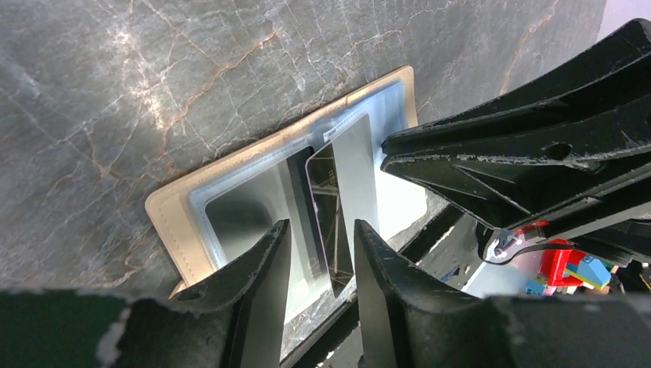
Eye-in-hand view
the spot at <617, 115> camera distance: 5 in
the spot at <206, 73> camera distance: 5 in
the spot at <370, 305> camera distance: 4 in
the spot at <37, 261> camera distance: 4 in
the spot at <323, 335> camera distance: 9 in
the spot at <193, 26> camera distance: 4 in
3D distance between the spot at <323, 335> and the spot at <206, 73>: 7 in
